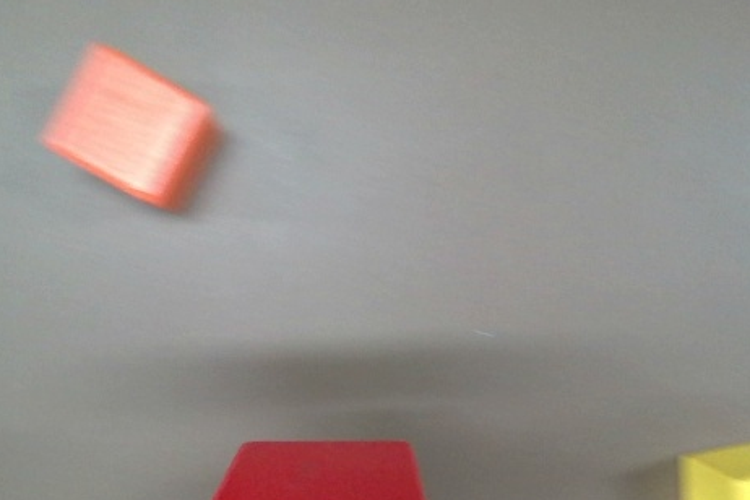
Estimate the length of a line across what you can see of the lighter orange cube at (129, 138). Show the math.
Physical size: about 5.0 cm
Edge pixels: (106, 181), (164, 78)
Apparent size = sqrt((164 - 106)^2 + (181 - 78)^2) = 118 px
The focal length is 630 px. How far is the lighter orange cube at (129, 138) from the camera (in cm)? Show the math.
Depth = focal length * physical size / apparent size = 630 * 5.0 / 118 = 26.7 cm
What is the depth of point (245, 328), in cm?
33.2
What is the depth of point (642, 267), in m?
0.349
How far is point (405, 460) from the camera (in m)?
0.165
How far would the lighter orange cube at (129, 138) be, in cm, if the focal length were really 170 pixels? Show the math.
Depth = focal length * physical size / apparent size = 170 * 5.0 / 118 = 7.2 cm
